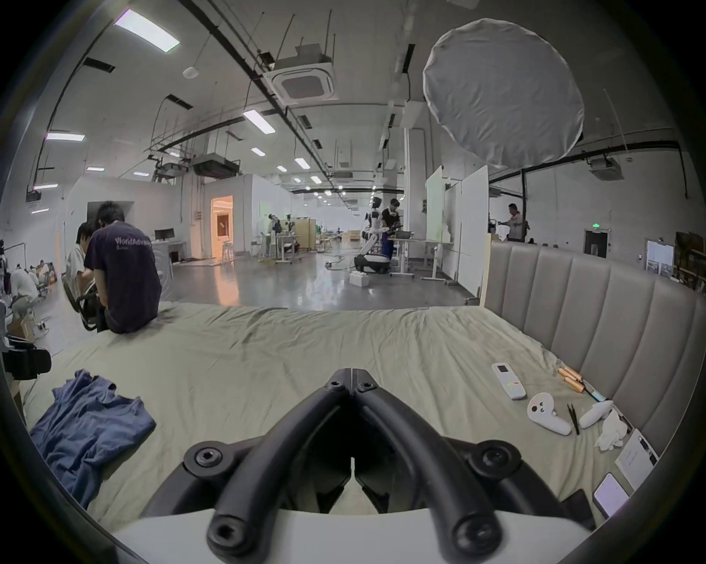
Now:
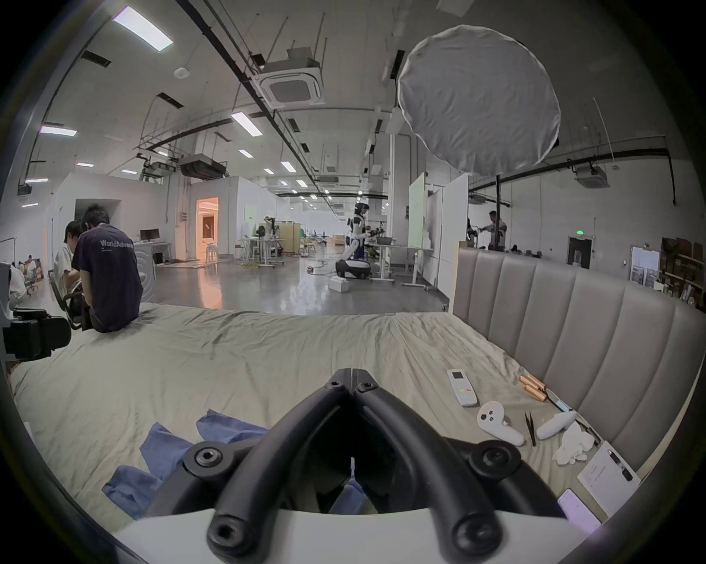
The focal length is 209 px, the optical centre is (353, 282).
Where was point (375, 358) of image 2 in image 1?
[419, 353]
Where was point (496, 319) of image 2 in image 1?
[533, 312]
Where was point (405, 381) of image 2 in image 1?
[453, 375]
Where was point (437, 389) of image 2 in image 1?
[485, 383]
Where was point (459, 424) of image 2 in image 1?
[511, 416]
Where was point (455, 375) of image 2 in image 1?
[500, 368]
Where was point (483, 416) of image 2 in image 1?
[534, 408]
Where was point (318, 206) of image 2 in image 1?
[333, 202]
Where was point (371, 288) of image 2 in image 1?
[391, 283]
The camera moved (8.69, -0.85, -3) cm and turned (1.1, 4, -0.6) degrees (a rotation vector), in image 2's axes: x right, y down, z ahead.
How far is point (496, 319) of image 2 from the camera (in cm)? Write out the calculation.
Same point in image 1: (533, 312)
Lens distortion: too large to triangulate
Estimated depth ≈ 65.7 cm
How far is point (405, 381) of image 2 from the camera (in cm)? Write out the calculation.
Same point in image 1: (453, 375)
Lens distortion: too large to triangulate
Estimated depth ≈ 51.3 cm
